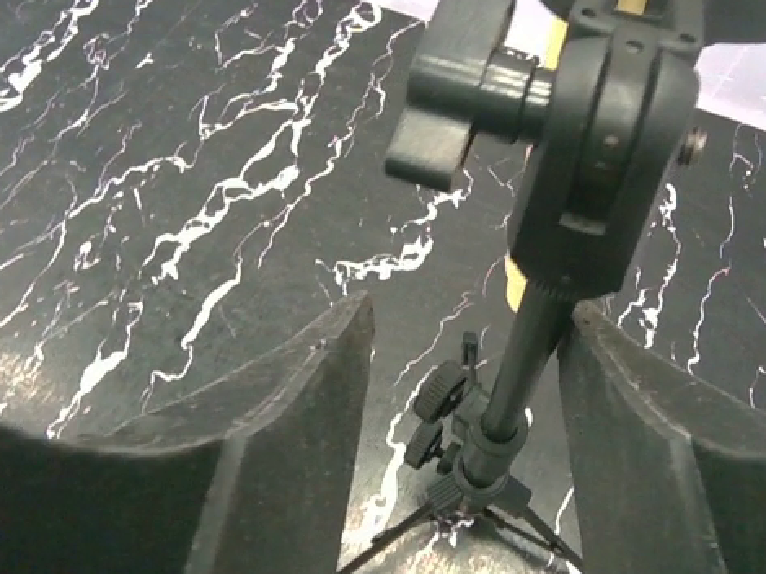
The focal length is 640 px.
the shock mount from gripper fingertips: 0.077 m.
